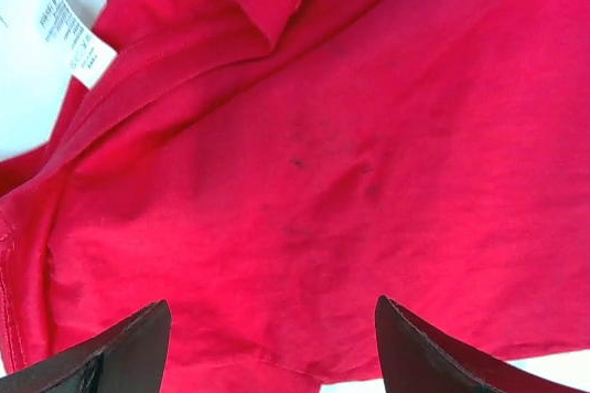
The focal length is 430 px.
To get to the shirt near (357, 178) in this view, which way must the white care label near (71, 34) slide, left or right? right
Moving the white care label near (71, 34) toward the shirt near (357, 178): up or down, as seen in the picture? down
